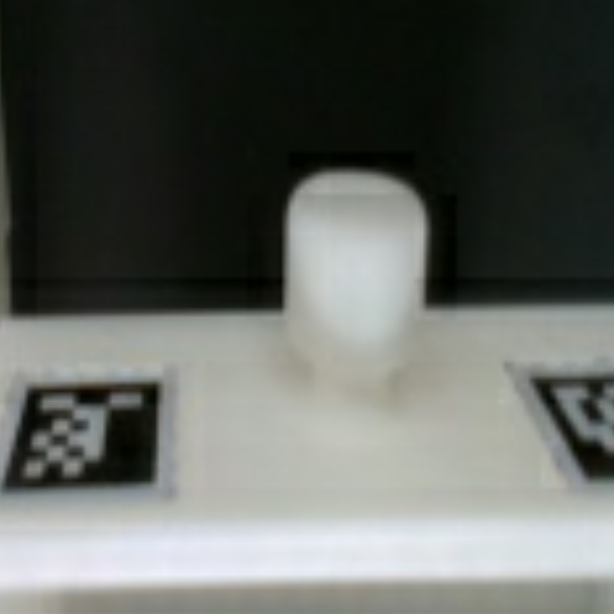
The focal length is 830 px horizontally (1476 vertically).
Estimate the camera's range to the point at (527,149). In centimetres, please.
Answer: 19.0 centimetres
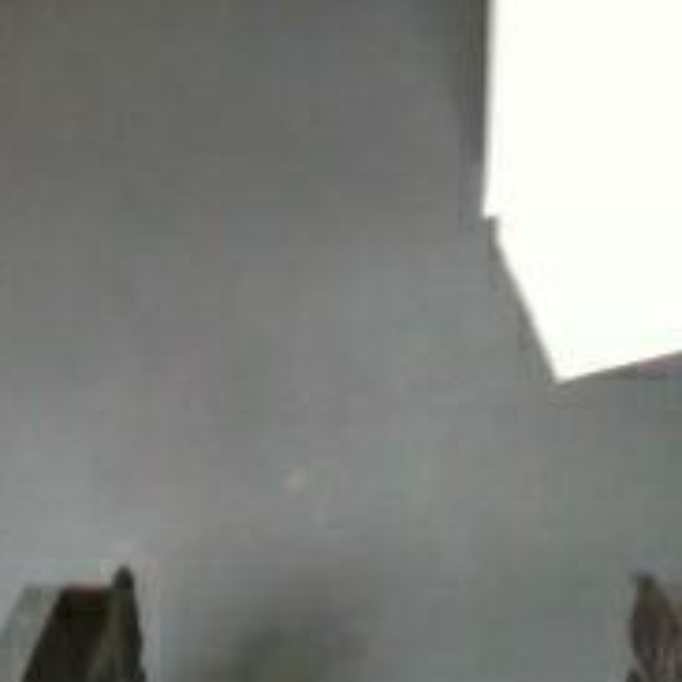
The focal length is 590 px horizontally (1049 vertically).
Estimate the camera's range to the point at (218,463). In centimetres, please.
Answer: 15.2 centimetres
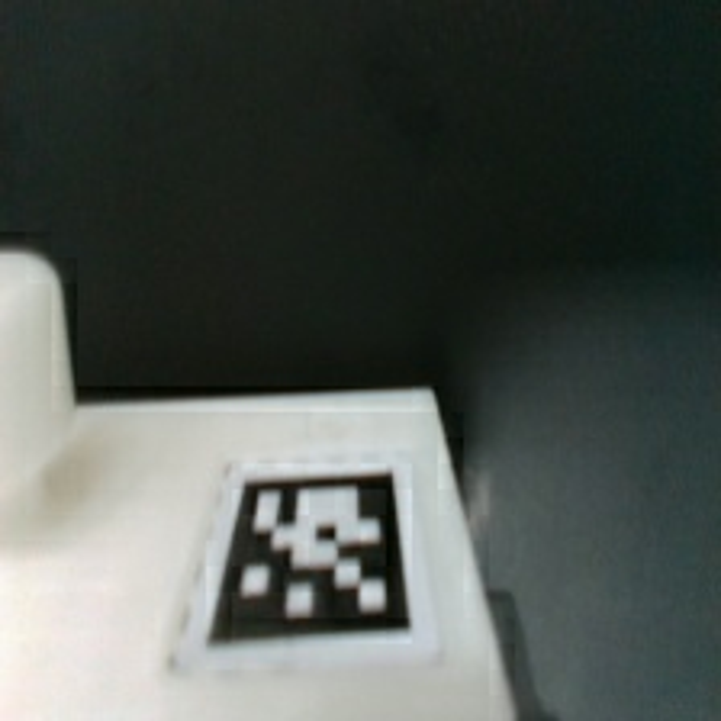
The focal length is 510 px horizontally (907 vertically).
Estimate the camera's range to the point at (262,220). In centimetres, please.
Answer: 8.5 centimetres
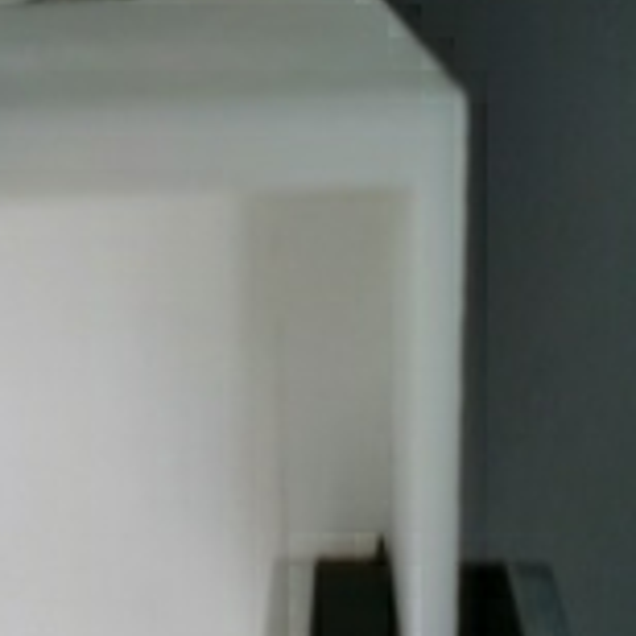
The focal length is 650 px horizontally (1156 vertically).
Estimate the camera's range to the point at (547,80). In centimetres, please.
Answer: 17.2 centimetres
